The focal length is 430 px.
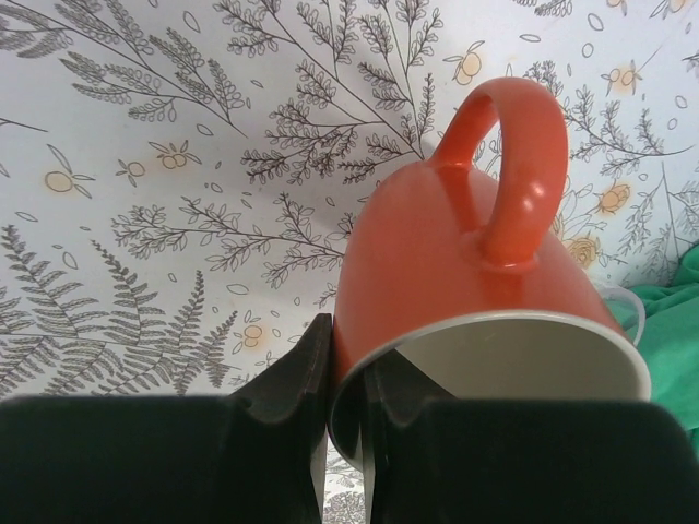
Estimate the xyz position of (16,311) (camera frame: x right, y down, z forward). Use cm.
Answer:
(-14.0, 1.9, 17.8)

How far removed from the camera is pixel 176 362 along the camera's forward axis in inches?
8.39

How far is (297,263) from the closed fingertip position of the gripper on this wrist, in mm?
65

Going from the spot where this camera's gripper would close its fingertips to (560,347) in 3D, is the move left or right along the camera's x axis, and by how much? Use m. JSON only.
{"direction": "right", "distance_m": 0.069}

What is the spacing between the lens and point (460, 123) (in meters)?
0.131

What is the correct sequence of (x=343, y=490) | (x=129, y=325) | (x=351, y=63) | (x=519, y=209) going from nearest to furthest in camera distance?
(x=519, y=209)
(x=351, y=63)
(x=129, y=325)
(x=343, y=490)

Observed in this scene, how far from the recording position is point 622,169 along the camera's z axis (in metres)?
0.238

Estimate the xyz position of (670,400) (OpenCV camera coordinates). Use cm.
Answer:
(19.6, 8.2, 26.0)

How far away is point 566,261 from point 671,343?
7.95 inches

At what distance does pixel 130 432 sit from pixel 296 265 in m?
0.175

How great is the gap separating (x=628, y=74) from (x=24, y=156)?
0.875 ft

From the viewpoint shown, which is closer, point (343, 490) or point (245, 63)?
point (245, 63)

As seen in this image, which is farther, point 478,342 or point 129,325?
point 129,325

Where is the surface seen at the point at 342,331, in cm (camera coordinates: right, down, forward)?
(-0.2, 1.7, 11.3)

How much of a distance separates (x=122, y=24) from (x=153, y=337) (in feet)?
0.430

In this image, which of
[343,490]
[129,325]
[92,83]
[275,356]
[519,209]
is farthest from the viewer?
[343,490]

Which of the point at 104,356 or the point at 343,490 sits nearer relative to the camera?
the point at 104,356

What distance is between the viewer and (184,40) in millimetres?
150

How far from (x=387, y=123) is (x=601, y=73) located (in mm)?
112

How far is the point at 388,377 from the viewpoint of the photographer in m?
0.087

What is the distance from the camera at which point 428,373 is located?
0.155 metres

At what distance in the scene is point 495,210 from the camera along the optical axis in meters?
0.089

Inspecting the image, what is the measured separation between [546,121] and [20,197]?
0.178m

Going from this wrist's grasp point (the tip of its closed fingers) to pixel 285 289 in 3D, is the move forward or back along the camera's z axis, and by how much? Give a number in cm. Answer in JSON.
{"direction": "forward", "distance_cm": 6.2}

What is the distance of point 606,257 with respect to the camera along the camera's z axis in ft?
0.885

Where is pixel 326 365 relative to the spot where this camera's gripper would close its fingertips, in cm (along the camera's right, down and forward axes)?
(-0.4, 0.4, -5.0)

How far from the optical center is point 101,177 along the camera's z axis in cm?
16.3
